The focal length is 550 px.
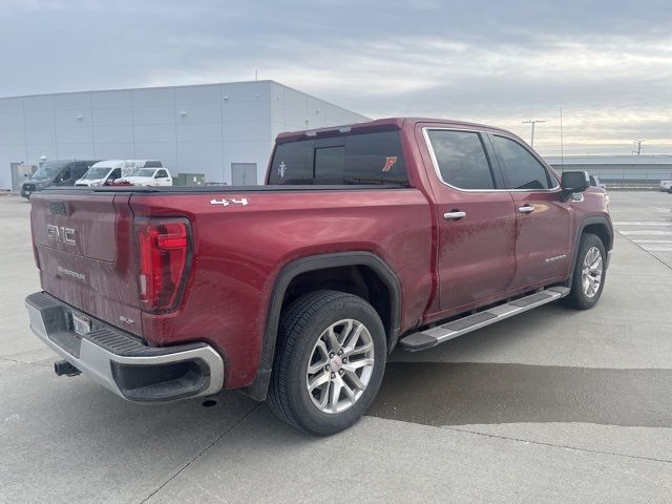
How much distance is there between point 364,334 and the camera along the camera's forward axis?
351 centimetres

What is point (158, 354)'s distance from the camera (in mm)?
2654

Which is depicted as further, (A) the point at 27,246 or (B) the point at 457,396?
(A) the point at 27,246

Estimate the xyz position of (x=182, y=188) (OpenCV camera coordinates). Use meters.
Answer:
(-0.82, -0.34, 2.93)

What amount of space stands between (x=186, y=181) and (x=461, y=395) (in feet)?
108

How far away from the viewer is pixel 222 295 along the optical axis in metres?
2.80

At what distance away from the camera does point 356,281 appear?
12.1 ft

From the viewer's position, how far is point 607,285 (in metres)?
7.71

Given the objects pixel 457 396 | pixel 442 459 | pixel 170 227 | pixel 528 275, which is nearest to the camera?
pixel 170 227

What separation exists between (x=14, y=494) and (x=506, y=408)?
297 centimetres

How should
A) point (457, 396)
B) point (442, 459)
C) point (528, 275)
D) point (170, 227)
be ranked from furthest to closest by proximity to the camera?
point (528, 275)
point (457, 396)
point (442, 459)
point (170, 227)

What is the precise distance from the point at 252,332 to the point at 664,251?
10878 mm

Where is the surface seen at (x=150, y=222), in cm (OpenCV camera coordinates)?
(-88, -14, 259)

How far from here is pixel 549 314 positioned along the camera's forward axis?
6102 millimetres

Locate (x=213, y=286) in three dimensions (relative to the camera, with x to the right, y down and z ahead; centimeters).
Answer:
(-62, 17, 277)

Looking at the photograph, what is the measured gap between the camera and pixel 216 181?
3725 cm

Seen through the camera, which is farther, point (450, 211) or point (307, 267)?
point (450, 211)

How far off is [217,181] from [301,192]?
35.3m

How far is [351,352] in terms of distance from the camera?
3.44 meters

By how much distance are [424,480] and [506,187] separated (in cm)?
274

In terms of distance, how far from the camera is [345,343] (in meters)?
3.45

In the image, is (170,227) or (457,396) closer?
(170,227)

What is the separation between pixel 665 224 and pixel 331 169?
53.6 feet
